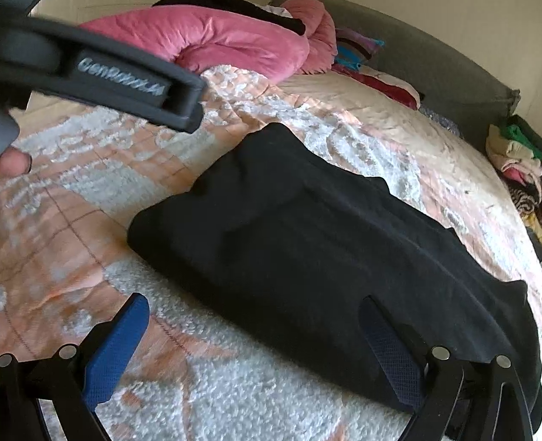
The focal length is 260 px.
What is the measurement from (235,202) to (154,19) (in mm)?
546

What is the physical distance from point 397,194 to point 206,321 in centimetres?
32.7

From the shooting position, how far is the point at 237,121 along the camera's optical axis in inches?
13.72

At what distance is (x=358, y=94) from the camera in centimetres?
100.5

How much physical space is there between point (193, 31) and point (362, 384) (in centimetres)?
67.6

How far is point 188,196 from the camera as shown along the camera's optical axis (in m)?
0.174

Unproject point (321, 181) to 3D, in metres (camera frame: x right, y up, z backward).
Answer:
(0.050, 0.038, -0.256)

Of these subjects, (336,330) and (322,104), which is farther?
(322,104)

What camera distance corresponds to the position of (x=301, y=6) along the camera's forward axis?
133.3cm

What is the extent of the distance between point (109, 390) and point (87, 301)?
3.16 inches

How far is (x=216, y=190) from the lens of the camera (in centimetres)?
18.6

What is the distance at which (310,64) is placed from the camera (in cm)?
99.2

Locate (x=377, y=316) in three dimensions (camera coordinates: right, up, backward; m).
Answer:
(0.042, -0.036, -0.090)

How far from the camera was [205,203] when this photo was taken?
173 mm

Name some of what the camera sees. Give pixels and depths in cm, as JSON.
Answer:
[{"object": "blanket", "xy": [214, 392], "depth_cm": 10.9}, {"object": "black garment", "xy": [307, 235], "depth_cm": 18.5}]

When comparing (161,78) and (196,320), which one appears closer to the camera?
(161,78)

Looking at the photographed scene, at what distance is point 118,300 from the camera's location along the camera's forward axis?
0.422 feet

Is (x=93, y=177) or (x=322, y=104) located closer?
(x=93, y=177)
